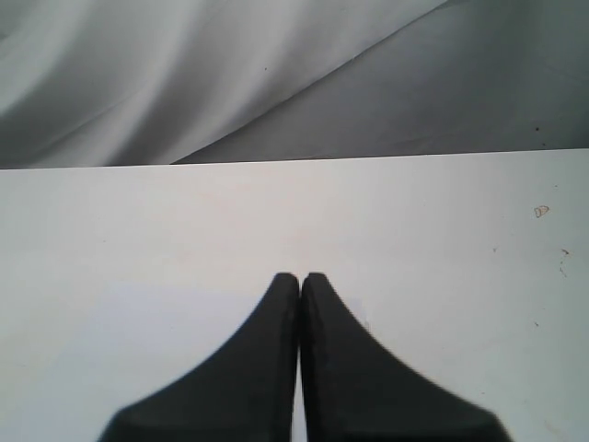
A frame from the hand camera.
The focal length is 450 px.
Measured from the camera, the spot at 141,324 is nineteen inches away.
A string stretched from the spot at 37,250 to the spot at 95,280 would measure six inches.
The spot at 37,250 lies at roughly twenty-six inches from the camera.
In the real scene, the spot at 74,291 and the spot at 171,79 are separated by twenty-two inches, point to point.
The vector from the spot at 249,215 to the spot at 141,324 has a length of eight inches.
